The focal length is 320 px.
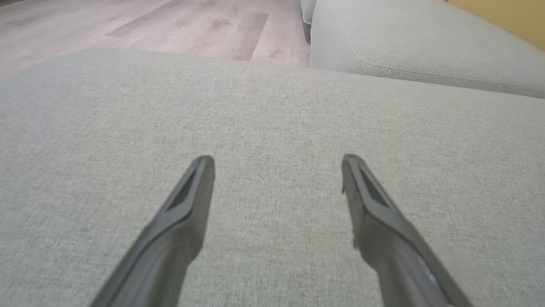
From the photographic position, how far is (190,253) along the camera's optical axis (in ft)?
0.280

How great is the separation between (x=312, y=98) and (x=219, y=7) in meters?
2.189

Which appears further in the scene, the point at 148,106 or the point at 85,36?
the point at 85,36

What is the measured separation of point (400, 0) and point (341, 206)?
1049 millimetres

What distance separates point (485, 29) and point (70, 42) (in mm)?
1603

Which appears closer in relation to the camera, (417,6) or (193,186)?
(193,186)

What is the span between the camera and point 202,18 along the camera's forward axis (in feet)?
6.515

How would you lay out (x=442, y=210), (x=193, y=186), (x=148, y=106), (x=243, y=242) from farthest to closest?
(x=148, y=106) → (x=442, y=210) → (x=243, y=242) → (x=193, y=186)

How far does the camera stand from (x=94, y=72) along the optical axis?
357 mm

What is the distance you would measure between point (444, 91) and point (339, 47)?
0.387m

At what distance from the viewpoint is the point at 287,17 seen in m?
2.213

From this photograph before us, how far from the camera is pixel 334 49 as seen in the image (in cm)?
79.8

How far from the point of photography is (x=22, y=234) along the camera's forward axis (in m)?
0.177

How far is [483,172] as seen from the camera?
250 mm

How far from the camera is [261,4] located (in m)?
2.462

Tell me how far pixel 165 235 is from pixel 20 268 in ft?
0.460

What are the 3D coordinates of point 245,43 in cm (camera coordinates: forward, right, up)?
(165.1, -14.0, 56.8)

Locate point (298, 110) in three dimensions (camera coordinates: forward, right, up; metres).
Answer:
(0.306, 0.024, 0.041)

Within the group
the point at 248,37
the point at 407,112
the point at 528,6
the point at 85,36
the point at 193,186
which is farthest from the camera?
the point at 248,37

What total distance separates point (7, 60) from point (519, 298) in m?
1.610

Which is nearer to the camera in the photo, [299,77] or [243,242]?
[243,242]

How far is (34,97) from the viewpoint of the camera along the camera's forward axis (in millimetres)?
302

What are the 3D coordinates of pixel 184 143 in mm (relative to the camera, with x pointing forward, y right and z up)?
(251, -68, 8)
